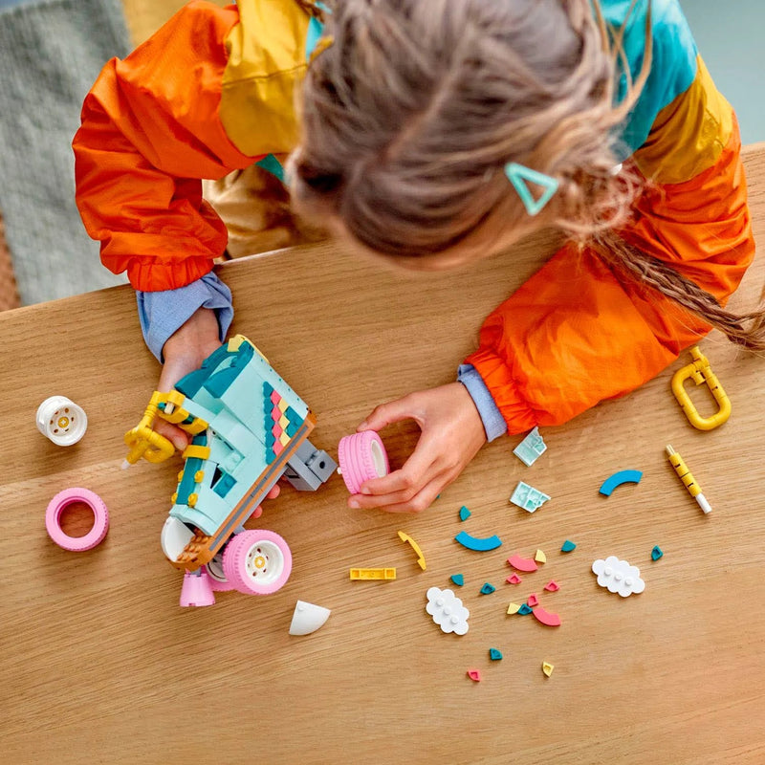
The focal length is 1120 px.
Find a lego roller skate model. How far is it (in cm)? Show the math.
Location: (230, 469)
Endpoints: (209, 604), (238, 335)
Span in pixels = √((238 − 209)² + (604 − 335)²) = 271 px
True span ≈ 18.0 cm
Distance = focal length × true span ÷ span in pixels = 1120 × 18.0 ÷ 271 = 74.4 cm
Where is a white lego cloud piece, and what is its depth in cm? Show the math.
Location: (618, 576)
Endpoints: (593, 563), (644, 588)
Span in pixels = √((644 − 593)² + (588 − 563)²) = 57 px
True span ≈ 4.0 cm
Distance = focal length × true span ÷ span in pixels = 1120 × 4.0 ÷ 57 = 78.6 cm
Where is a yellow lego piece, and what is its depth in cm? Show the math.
Location: (372, 574)
Endpoints: (350, 574), (395, 573)
Span in pixels = √((395 − 350)² + (574 − 573)²) = 45 px
True span ≈ 3.1 cm
Distance = focal length × true span ÷ span in pixels = 1120 × 3.1 ÷ 45 = 77.2 cm
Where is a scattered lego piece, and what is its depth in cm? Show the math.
Location: (712, 385)
Endpoints: (690, 349), (712, 428)
Span in pixels = √((712 − 690)² + (428 − 349)²) = 82 px
True span ≈ 5.8 cm
Distance = focal length × true span ÷ span in pixels = 1120 × 5.8 ÷ 82 = 79.2 cm
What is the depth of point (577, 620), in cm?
77.9
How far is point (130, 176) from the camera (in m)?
0.741
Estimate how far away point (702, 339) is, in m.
0.798
